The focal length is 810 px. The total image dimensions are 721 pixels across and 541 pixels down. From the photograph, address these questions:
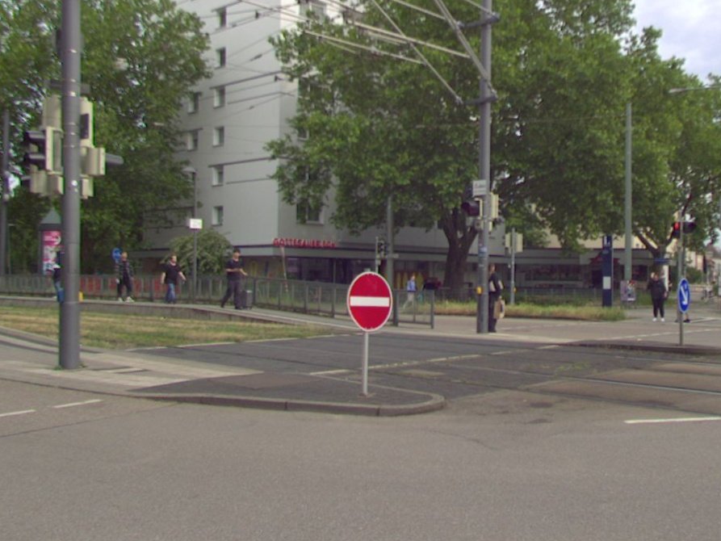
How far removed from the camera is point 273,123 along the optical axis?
5379 centimetres

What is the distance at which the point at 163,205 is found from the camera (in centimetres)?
5406

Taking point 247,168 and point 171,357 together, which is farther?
point 247,168

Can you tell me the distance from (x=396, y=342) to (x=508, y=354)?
3.01 m

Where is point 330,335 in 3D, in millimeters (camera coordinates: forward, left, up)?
(18974, 653, -1478)

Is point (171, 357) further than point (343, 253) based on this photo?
No

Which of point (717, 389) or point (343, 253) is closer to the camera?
point (717, 389)

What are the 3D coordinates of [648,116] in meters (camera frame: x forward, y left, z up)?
(41.80, -15.47, 8.00)

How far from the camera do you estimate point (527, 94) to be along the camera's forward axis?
47.0 m

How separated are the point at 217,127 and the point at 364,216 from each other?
683 inches

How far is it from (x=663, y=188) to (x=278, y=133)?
1010 inches

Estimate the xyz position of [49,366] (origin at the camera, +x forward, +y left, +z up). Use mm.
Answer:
(12040, 4431, -1340)

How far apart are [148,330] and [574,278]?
5605 centimetres

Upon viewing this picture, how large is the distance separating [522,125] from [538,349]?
25.7 m

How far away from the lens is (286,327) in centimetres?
2072

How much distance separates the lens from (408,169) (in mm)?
43830

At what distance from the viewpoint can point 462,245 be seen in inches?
2264

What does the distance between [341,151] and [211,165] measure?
916 inches

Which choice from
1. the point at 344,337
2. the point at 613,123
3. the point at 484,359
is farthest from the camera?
the point at 613,123

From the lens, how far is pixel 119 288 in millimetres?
28550

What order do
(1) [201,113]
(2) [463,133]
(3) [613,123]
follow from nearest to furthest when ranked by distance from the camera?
(2) [463,133]
(3) [613,123]
(1) [201,113]

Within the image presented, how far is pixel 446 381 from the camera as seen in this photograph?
1030cm

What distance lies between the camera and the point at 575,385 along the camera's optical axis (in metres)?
9.69
